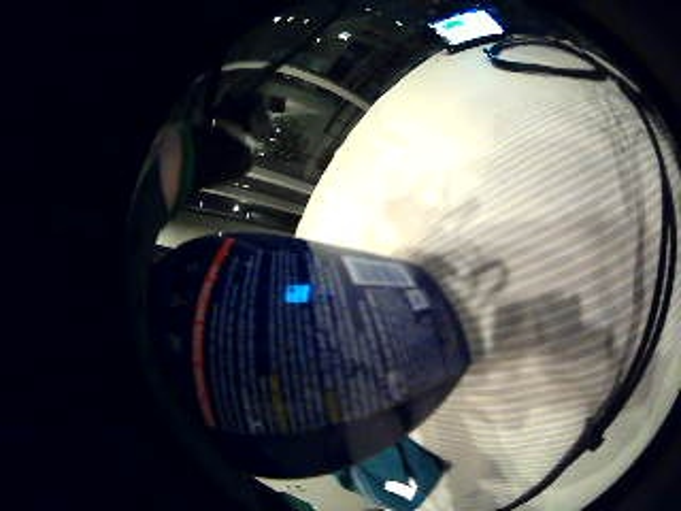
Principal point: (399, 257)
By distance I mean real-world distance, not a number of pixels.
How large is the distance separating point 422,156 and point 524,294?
14.5 centimetres

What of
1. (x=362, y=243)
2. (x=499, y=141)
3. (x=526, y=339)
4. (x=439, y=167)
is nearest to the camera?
(x=526, y=339)

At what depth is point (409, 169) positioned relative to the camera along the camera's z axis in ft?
0.523

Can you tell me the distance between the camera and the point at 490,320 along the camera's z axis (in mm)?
85

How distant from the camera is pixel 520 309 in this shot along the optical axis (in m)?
0.074

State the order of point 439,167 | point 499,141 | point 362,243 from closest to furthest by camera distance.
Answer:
point 499,141 < point 439,167 < point 362,243

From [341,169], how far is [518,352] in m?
0.373

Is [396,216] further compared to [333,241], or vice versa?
[333,241]

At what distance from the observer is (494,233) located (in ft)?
0.304

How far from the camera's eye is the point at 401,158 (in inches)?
6.83

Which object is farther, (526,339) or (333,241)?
(333,241)

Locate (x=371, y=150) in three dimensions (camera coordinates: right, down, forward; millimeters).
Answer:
(-43, -165, 233)

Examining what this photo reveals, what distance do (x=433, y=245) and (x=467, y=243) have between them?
0.088 feet

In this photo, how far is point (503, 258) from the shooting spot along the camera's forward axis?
0.284 feet

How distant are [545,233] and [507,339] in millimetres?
61

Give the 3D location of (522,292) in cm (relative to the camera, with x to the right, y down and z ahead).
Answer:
(6.4, 1.8, 7.5)

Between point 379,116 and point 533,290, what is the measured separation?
0.337 meters

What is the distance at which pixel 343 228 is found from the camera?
24.0 cm

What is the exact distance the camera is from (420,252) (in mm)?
132

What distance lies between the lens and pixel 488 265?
0.304 ft

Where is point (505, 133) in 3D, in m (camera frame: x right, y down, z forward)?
(0.078, -0.092, 0.090)

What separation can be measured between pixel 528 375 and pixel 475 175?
0.424ft
